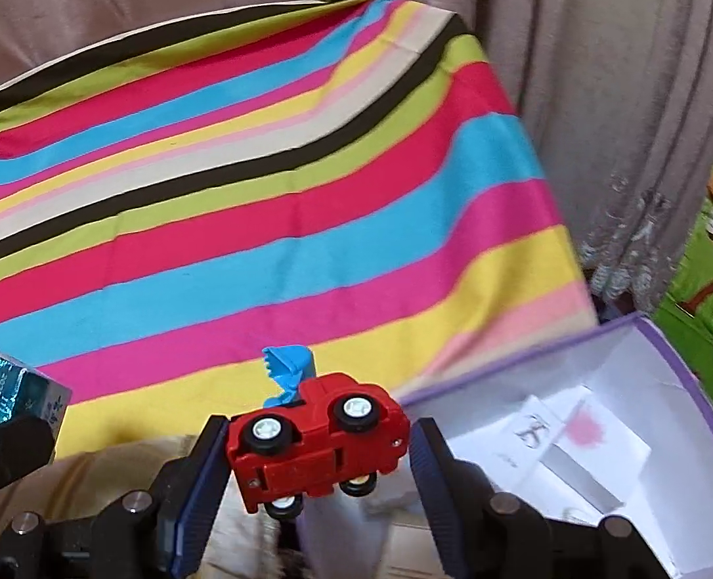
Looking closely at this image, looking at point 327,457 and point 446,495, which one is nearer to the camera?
point 446,495

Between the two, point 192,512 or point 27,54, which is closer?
point 192,512

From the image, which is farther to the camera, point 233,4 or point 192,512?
point 233,4

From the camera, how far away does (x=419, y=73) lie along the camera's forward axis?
0.378 meters

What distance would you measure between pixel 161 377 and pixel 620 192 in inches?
41.22

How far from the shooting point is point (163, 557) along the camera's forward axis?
0.057m

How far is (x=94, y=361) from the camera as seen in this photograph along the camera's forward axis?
0.244m

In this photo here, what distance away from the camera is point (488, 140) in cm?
28.7

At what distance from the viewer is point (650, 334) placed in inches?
10.36

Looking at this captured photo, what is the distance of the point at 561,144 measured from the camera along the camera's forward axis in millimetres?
722

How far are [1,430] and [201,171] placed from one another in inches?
14.88

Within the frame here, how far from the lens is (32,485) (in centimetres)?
13.6

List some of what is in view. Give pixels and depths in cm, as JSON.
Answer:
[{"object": "red toy truck", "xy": [316, 444], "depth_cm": 10.2}, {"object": "teal box", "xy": [2, 396], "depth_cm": 8.8}]

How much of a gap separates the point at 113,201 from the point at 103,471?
0.325 metres

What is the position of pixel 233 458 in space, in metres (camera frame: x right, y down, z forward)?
(-0.032, 0.044, 0.095)

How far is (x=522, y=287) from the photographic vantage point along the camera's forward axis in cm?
26.5

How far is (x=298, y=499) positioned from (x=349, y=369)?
0.139 metres

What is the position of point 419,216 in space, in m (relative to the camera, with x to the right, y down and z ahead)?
(0.050, -0.058, 0.315)
